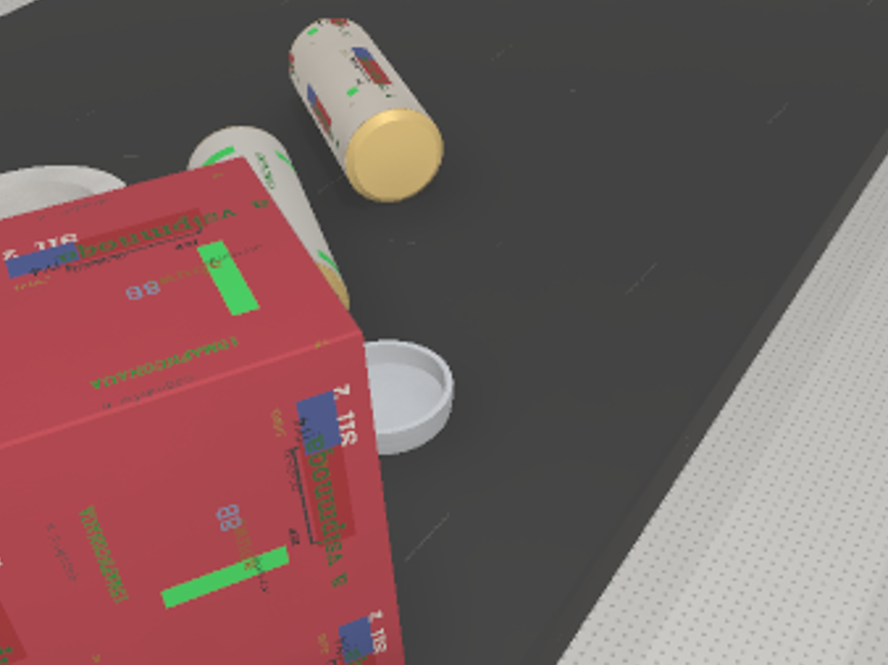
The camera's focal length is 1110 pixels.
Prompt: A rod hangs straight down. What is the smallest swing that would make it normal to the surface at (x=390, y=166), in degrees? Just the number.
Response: 90

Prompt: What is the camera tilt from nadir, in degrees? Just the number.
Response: 52

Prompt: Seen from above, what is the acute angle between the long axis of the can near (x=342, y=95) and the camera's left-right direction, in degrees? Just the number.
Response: 71

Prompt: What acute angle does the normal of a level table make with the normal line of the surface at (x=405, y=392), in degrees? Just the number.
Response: 0

